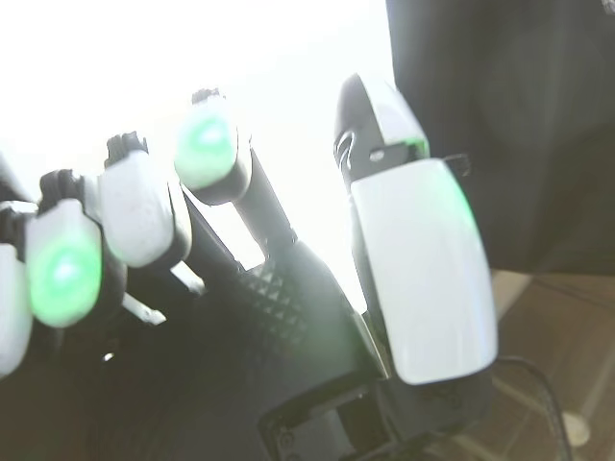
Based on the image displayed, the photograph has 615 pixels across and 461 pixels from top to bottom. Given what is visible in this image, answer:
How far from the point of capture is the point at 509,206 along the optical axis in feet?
2.558

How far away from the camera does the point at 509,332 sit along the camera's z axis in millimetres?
1971

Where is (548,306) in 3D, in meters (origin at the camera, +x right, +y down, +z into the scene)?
(1.488, 0.315, 2.025)

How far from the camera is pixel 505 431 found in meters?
1.718

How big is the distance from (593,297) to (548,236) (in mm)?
1725

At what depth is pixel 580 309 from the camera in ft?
6.644

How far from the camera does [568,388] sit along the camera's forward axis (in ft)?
5.738

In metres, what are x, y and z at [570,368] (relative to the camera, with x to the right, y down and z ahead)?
(1.476, 0.647, 1.819)

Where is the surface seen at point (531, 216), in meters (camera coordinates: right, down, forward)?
(0.545, -0.108, 0.802)

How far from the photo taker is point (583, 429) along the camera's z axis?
1.619 meters

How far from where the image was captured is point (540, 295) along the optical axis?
6.667 feet

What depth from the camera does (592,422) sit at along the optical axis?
1.619 meters

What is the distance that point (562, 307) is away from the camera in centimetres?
202.5
